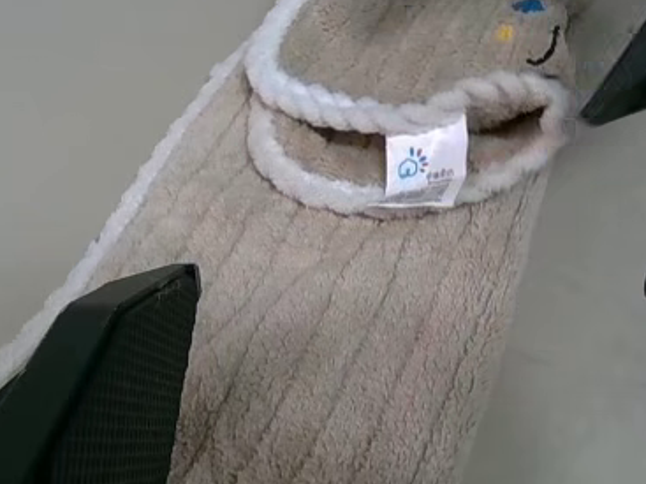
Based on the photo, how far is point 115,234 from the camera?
0.661 feet

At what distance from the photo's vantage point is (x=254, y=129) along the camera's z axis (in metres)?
0.221

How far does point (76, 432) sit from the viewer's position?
0.210 feet

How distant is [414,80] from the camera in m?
0.227

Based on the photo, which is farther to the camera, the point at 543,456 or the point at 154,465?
the point at 543,456

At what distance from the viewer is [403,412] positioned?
0.163 metres

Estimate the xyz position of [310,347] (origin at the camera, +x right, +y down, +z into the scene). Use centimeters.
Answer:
(-0.3, 2.6, 17.1)

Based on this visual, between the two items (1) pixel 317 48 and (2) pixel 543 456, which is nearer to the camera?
(2) pixel 543 456

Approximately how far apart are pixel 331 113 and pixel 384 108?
16mm

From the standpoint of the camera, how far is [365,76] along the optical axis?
0.229m

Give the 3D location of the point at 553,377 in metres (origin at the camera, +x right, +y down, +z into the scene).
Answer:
(0.059, 0.034, 0.174)

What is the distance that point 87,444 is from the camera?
6.6cm

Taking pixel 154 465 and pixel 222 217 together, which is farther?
pixel 222 217

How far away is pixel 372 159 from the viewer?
21.0 centimetres

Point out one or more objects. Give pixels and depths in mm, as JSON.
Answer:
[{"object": "small dark logo", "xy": [548, 53], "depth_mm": 231}, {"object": "white label", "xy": [428, 168], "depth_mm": 195}]

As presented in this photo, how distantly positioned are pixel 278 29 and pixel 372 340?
0.119m

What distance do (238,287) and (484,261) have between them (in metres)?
0.068

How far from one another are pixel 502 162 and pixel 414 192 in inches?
1.20
